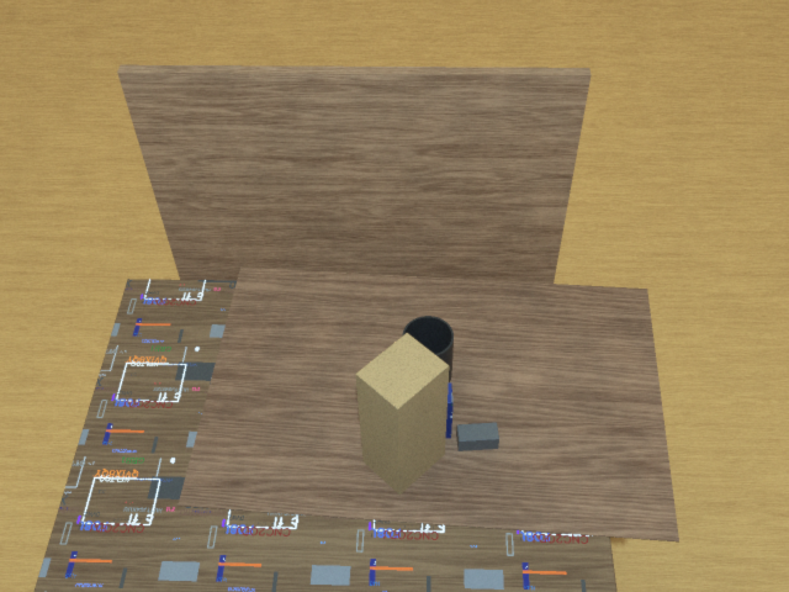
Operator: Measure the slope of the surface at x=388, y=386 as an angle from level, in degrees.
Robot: 0
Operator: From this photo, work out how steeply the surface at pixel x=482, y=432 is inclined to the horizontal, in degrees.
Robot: 0
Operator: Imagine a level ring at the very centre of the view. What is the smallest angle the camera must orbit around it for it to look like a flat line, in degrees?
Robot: 50
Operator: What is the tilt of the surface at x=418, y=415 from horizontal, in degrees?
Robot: 90
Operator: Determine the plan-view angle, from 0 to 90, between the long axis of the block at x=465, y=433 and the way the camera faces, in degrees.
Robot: 88
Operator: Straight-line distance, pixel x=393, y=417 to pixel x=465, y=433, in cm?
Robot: 20.1
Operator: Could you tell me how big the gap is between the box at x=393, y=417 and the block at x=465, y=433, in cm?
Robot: 1.9
